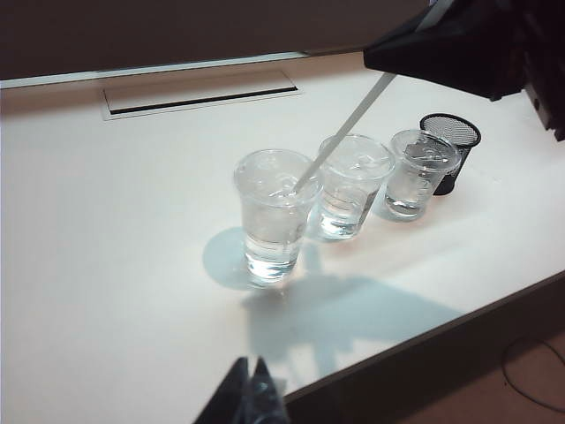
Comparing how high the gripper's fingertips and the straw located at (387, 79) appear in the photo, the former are lower.
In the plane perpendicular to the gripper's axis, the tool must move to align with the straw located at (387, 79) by 0.07 metres right and 0.03 metres up.
